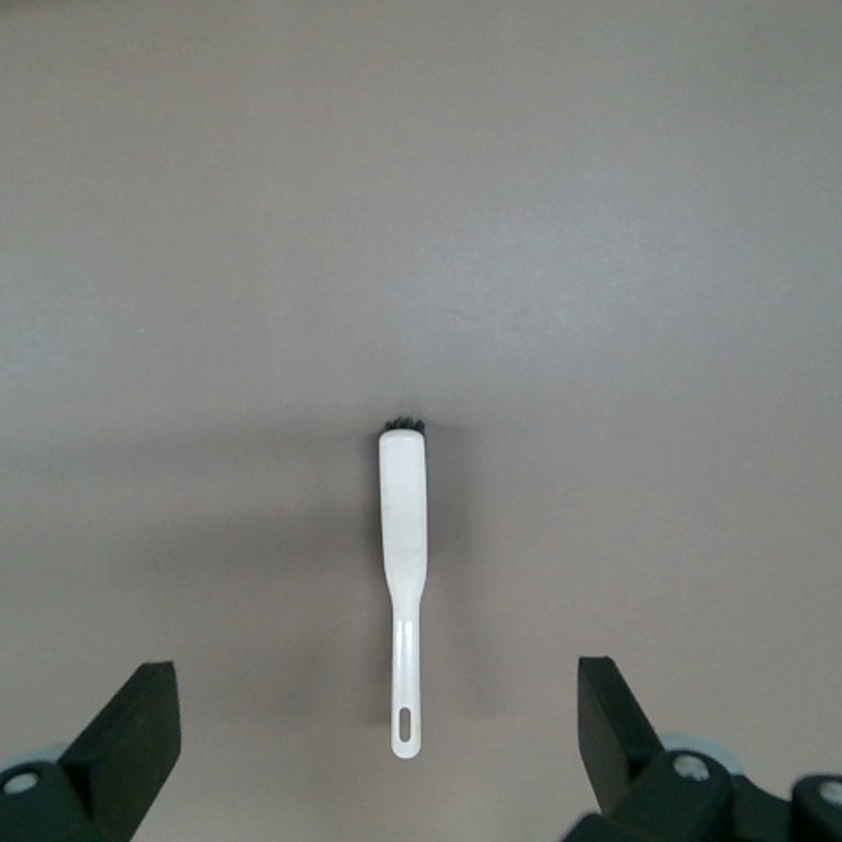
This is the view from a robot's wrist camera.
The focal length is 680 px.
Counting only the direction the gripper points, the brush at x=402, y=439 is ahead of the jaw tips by 417 mm.
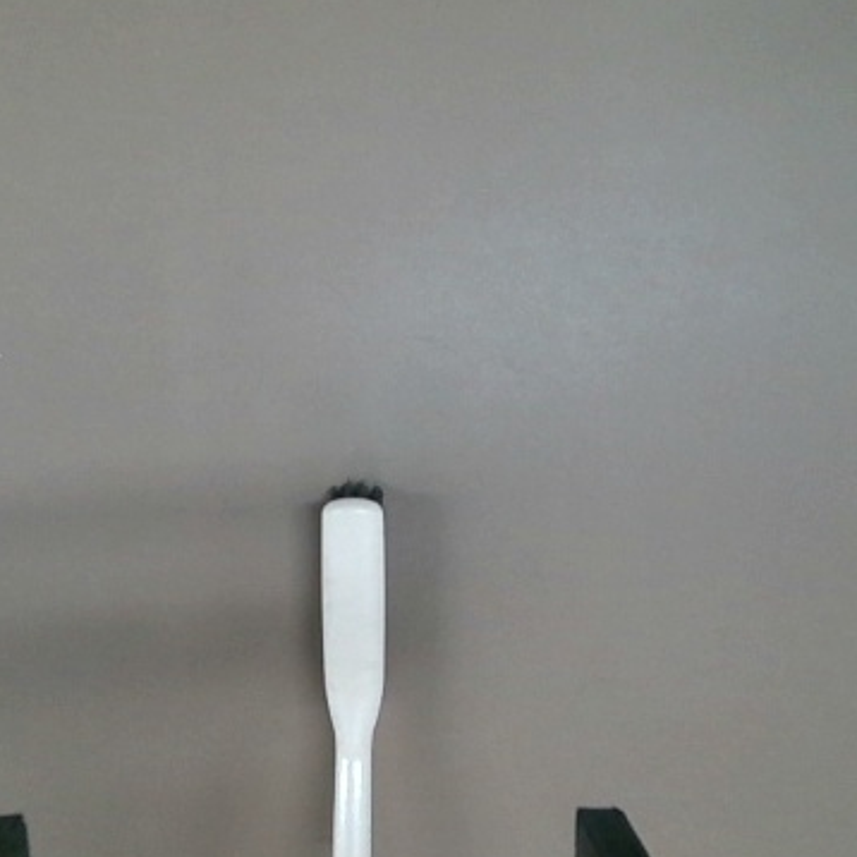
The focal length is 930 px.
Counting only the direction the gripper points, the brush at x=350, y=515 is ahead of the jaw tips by 417 mm.
